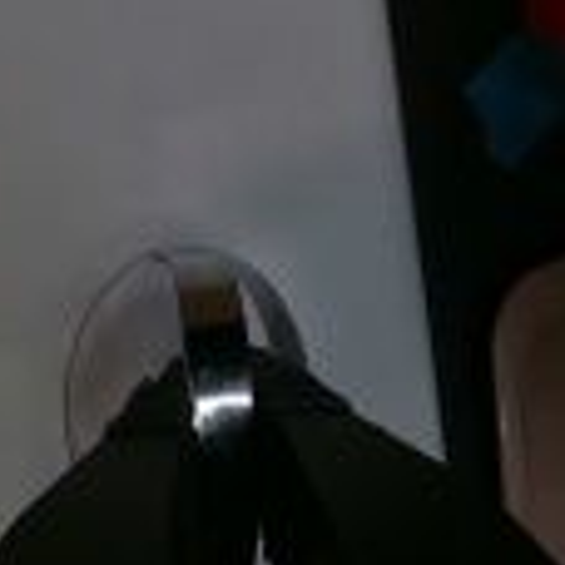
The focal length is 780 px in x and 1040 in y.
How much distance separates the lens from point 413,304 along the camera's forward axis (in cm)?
23.4

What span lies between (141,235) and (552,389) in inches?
4.98

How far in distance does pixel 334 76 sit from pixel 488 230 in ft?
0.18

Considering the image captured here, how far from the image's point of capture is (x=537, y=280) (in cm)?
23.7

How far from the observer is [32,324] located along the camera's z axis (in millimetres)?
213

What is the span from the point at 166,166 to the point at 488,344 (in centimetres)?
10.3

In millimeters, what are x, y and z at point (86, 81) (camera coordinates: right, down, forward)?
(-54, -42, 211)

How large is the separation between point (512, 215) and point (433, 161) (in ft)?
0.09

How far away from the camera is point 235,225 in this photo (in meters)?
0.22

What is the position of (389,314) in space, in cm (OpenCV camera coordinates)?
(3.0, 0.7, 23.4)

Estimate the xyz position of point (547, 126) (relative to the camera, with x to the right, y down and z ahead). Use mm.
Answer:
(76, -34, 237)

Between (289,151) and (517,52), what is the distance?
69mm

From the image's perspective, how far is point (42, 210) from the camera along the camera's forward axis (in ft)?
0.69

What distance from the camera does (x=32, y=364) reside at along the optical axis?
0.21 metres

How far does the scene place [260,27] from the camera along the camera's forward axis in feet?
0.72

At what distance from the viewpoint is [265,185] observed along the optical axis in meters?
0.22

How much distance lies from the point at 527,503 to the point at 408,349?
51 mm

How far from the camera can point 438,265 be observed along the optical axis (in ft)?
0.77
